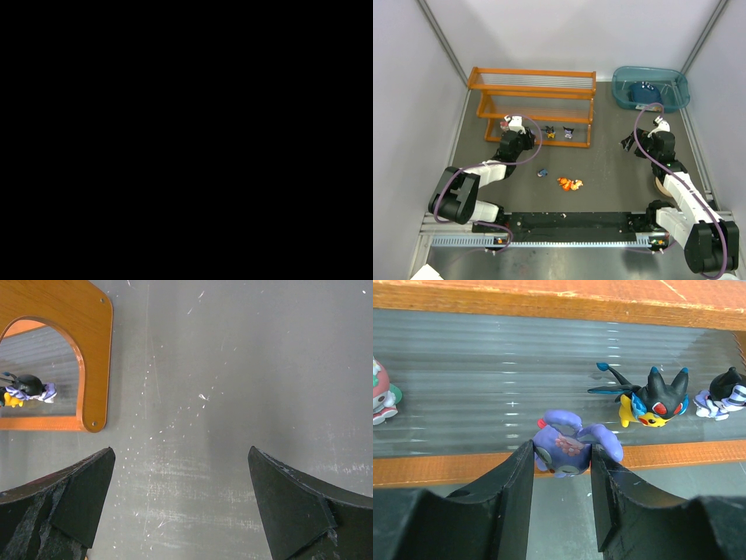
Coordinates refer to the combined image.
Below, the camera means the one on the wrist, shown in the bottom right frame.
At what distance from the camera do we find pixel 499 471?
0.10 m

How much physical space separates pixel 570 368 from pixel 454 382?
108 millimetres

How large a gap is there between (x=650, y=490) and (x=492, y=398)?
0.554 ft

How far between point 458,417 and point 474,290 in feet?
0.51

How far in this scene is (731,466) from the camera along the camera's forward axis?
0.811ft

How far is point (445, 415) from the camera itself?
201mm

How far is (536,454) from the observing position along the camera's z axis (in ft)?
0.46

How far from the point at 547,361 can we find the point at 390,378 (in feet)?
0.45

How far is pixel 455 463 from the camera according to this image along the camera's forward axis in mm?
180

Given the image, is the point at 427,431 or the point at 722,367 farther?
the point at 722,367

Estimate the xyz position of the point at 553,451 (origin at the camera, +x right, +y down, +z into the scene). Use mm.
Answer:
(-3, 17, 131)

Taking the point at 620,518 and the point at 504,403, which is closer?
the point at 620,518

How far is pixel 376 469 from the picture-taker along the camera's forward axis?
17.0 centimetres

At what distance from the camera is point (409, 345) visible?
214mm

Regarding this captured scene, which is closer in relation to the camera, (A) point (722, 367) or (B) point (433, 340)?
(B) point (433, 340)

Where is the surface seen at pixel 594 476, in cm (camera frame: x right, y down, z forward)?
(1.7, 2.7, 11.6)

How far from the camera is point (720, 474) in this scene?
0.24 metres
